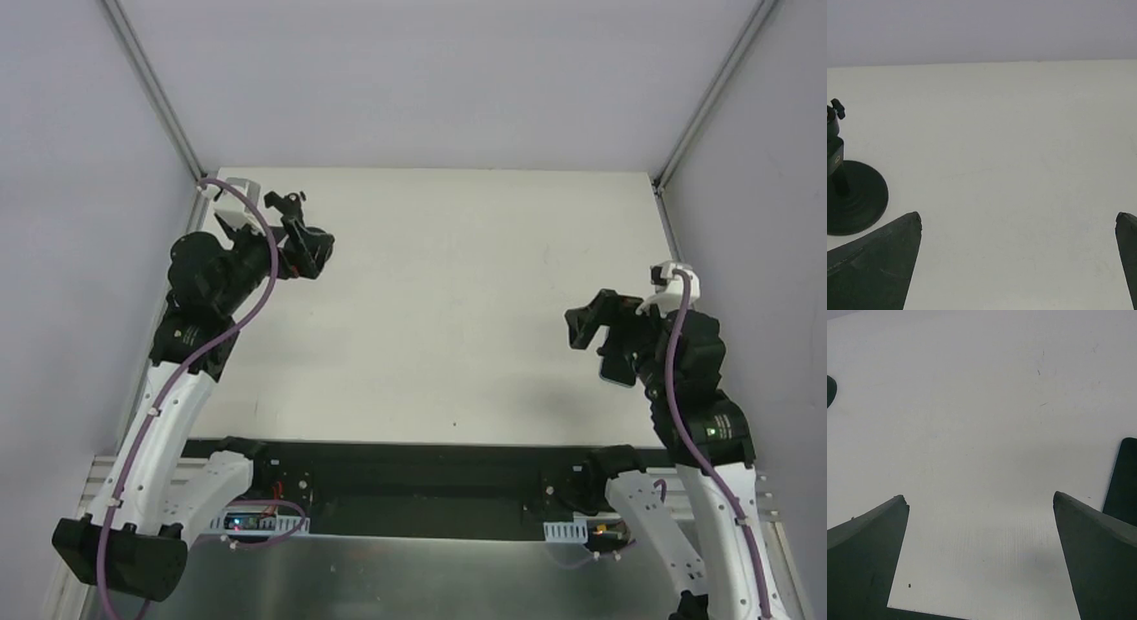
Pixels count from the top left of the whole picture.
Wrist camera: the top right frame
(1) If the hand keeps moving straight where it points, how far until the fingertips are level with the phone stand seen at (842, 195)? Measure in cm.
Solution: 18.1 centimetres
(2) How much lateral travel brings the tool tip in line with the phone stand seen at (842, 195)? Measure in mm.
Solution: left: 239 millimetres
